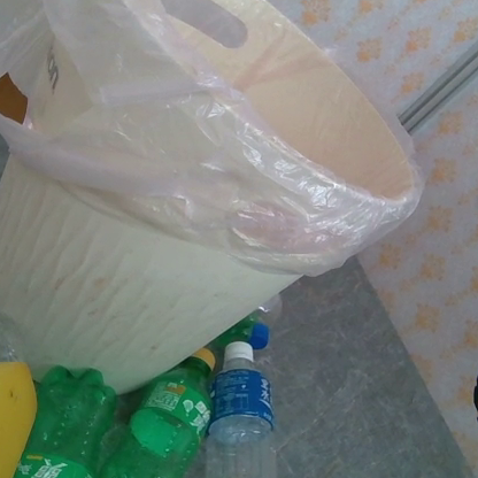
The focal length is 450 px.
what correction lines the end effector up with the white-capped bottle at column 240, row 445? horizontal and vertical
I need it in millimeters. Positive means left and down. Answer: [+9, +281]
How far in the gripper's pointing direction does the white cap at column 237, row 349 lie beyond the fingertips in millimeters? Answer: 293
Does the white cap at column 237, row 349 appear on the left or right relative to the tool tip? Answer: left
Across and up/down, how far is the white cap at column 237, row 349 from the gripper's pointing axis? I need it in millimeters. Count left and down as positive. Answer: [+15, +258]
